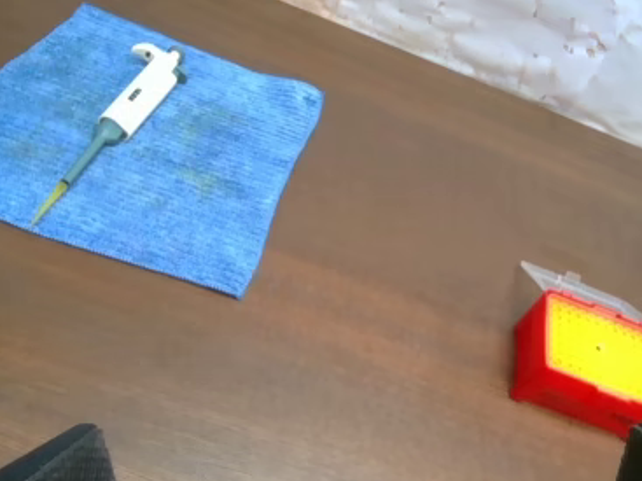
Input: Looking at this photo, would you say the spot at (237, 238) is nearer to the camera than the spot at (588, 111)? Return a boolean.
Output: True
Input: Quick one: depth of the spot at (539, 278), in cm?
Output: From the lens, the spot at (539, 278) is about 57.8cm away.
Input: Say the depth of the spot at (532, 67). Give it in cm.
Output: Seen from the camera, the spot at (532, 67) lies at a depth of 76.8cm.
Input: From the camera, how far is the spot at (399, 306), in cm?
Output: The spot at (399, 306) lies at roughly 51.1cm from the camera.
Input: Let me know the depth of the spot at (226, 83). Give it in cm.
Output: From the viewpoint of this photo, the spot at (226, 83) is 64.1cm away.
